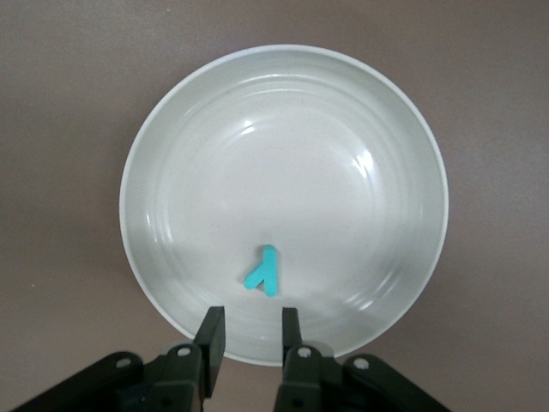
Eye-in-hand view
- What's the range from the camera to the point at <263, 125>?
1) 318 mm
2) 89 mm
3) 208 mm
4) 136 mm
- 3) 208 mm
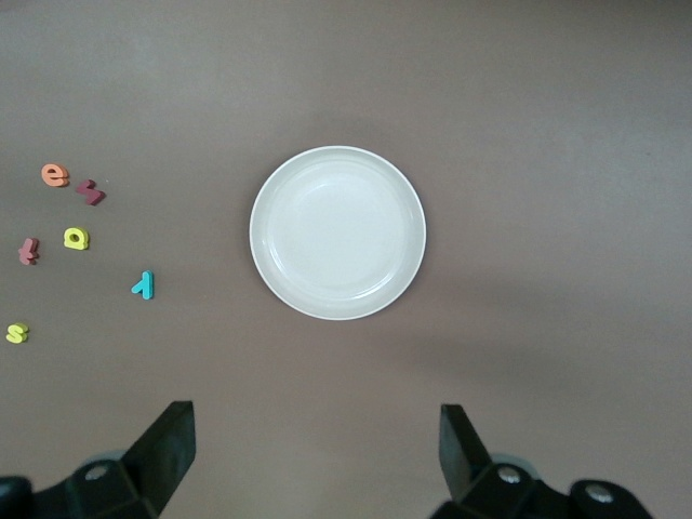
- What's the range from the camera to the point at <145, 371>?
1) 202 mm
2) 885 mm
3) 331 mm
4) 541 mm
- 4) 541 mm
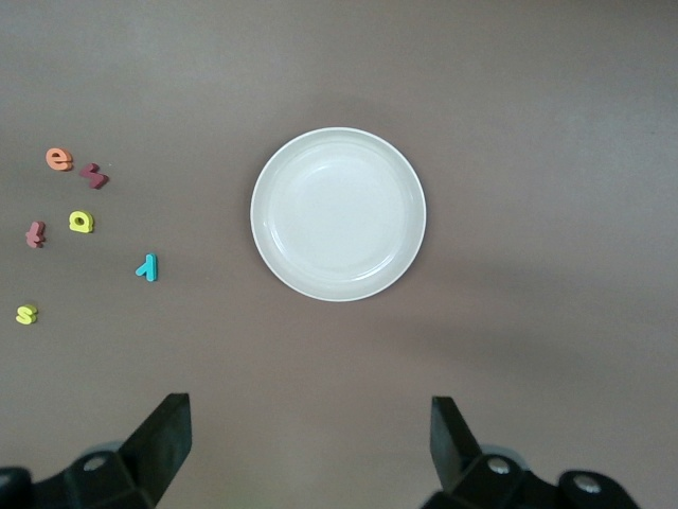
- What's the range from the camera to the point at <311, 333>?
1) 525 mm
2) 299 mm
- 1) 525 mm
